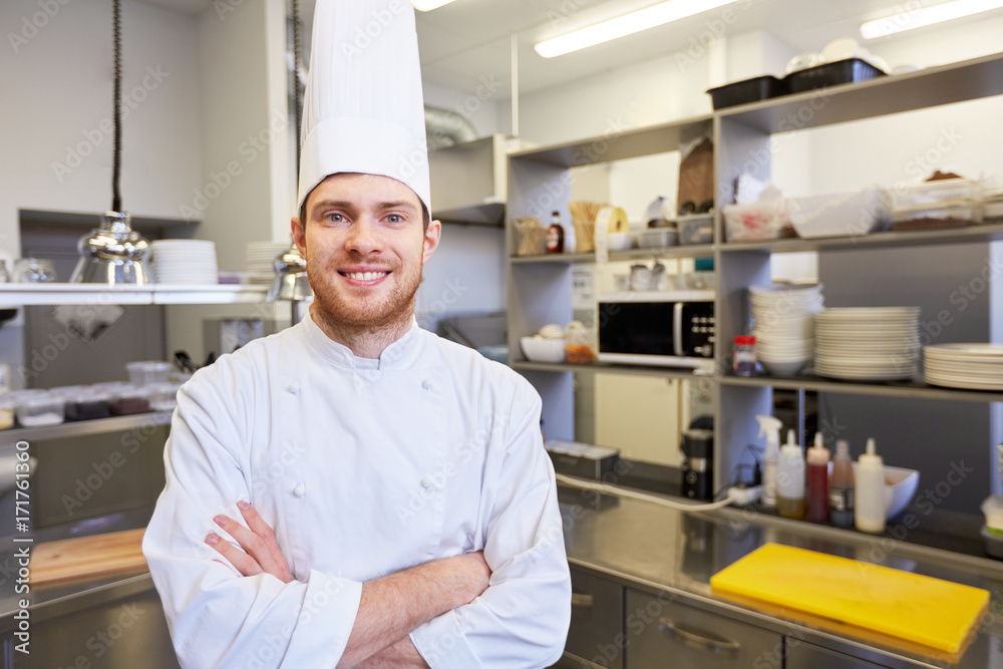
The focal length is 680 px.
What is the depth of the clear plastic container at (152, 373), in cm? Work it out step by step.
Edges: (127, 374), (172, 370)
Physical size ≈ 14.5 cm
Size in the image = √((172 − 127)² + (374 − 370)²) = 45 px
Distance from the camera = focal length × physical size ÷ size in the image = 680 × 14.5 ÷ 45 = 219.1 cm
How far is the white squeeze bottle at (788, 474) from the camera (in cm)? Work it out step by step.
Edges: (790, 429), (790, 517)
Physical size ≈ 26.7 cm
Size in the image = 517 − 429 = 88 px
Distance from the camera = focal length × physical size ÷ size in the image = 680 × 26.7 ÷ 88 = 206.3 cm
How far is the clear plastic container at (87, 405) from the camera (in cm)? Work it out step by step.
Edges: (65, 405), (109, 405)
Physical size ≈ 12.4 cm
Size in the image = 109 − 65 = 44 px
Distance from the camera = focal length × physical size ÷ size in the image = 680 × 12.4 ÷ 44 = 191.6 cm
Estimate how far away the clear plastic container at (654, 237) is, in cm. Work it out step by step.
Edges: (637, 238), (676, 237)
Physical size ≈ 13.3 cm
Size in the image = √((676 − 637)² + (238 − 237)²) = 39 px
Distance from the camera = focal length × physical size ÷ size in the image = 680 × 13.3 ÷ 39 = 231.9 cm
